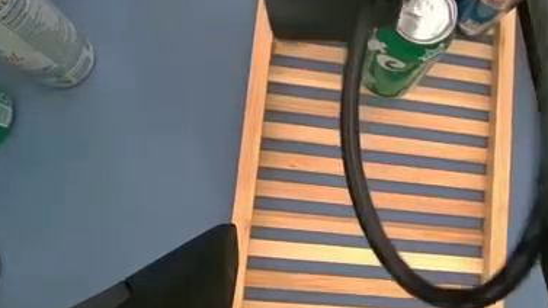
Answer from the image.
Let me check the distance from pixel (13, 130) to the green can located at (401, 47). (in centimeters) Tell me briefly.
roughly 33.9 centimetres

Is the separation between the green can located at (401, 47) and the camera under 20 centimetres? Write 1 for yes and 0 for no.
0

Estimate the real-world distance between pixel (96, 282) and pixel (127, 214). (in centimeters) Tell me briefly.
Looks like 6.2 centimetres.

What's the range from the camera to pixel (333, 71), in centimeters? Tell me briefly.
Somewhere near 45.7 centimetres.

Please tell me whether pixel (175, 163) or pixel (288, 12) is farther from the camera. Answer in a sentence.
Pixel (175, 163) is further away.

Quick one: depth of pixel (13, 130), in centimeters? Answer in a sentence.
I'd say 44.9 centimetres.

